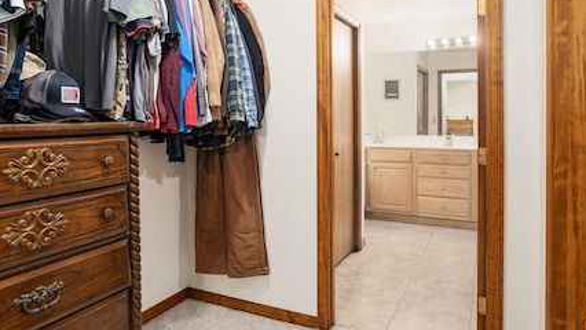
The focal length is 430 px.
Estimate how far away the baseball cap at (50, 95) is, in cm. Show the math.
Edge pixels: (18, 112), (90, 112)
True size: about 24.1 cm
Apparent size = 90 - 18 = 72 px
Distance from the camera = focal length * true size / apparent size = 430 * 24.1 / 72 = 143.9 cm
